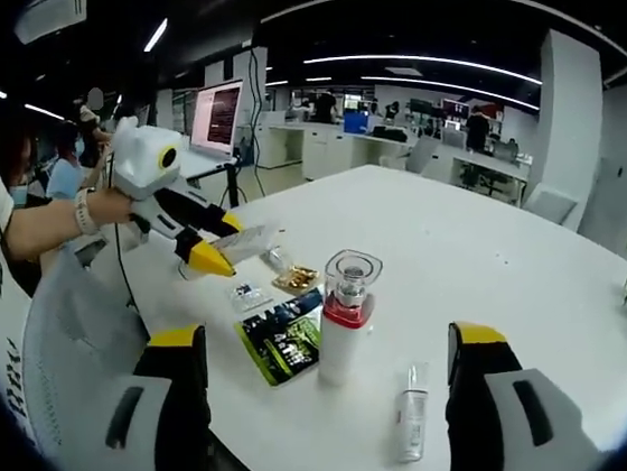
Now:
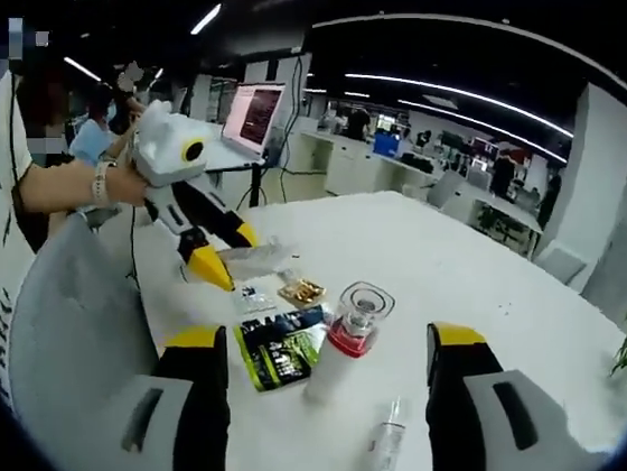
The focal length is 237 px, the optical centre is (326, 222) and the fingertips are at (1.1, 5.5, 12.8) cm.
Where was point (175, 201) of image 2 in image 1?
[161, 209]
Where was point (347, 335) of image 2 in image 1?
[343, 307]
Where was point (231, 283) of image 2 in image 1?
[231, 268]
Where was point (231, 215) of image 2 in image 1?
[213, 208]
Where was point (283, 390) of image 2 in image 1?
[297, 380]
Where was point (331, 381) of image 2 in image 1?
[340, 359]
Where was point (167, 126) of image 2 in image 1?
[138, 140]
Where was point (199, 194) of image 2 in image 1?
[180, 196]
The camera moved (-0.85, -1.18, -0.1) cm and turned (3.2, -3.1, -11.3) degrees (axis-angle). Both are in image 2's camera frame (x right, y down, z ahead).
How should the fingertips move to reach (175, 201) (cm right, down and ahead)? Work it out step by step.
Same point in image 1: (161, 209)
Lens distortion: too large to triangulate
Depth by eye ≈ 20.3 cm
Right of the camera ≈ -15.2 cm
Down from the camera ≈ -2.1 cm
From the fingertips = (right, down, depth) - fingertips = (-15.2, -2.1, 20.3) - (1.1, 5.5, 12.8) = (-16.3, -7.6, 7.5) cm
Would the fingertips close on that exact spot? no
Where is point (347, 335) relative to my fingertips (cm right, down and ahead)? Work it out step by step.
Same point in image 1: (343, 307)
Lens distortion: small
Corrected for the turn = (343, 307) rotated by (-3.2, 3.1, 11.3) degrees = (338, 326)
Parallax in x = 338 - 347 = -9 px, too small to triangulate
Depth by eye ≈ 17.4 cm
Right of the camera ≈ 1.7 cm
Down from the camera ≈ 9.1 cm
From the fingertips = (right, down, depth) - fingertips = (1.7, 9.1, 17.4) - (1.1, 5.5, 12.8) = (0.6, 3.6, 4.6) cm
Would the fingertips close on that exact spot? no
